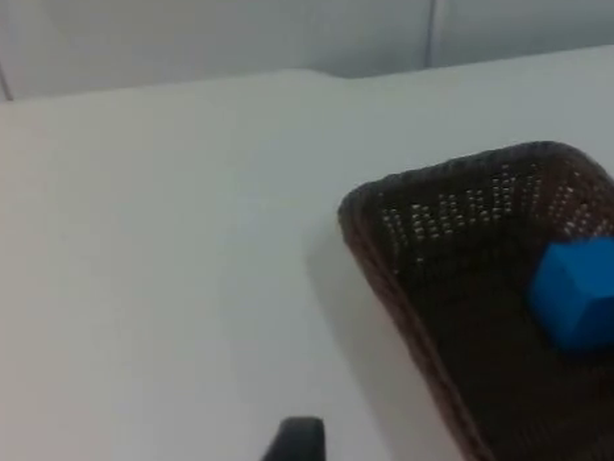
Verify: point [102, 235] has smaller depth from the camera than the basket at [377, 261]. No.
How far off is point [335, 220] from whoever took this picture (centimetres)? It's about 63.2 cm away.
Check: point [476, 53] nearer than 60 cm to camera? No.
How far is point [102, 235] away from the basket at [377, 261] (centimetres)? Looks like 23.1 cm.
